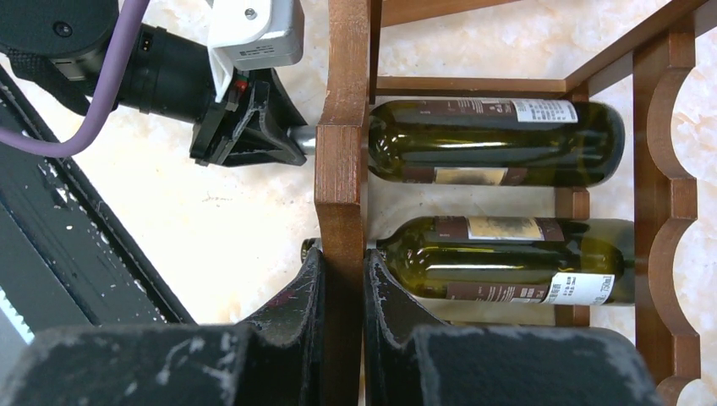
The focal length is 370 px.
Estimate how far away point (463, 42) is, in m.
0.384
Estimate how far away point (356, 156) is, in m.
0.115
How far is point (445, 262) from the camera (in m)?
0.294
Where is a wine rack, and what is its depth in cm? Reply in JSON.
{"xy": [650, 55], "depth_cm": 23.5}
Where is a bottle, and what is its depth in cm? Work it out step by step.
Position in the image: (518, 260)
Edge pixels: (501, 301), (502, 217)
Span in the image = √((502 − 501)² + (301 − 217)²) = 84 px
Physical span ≈ 6.8 cm
Distance from the camera = focal length × physical span ÷ span in the image = 370 × 6.8 ÷ 84 = 30.0 cm
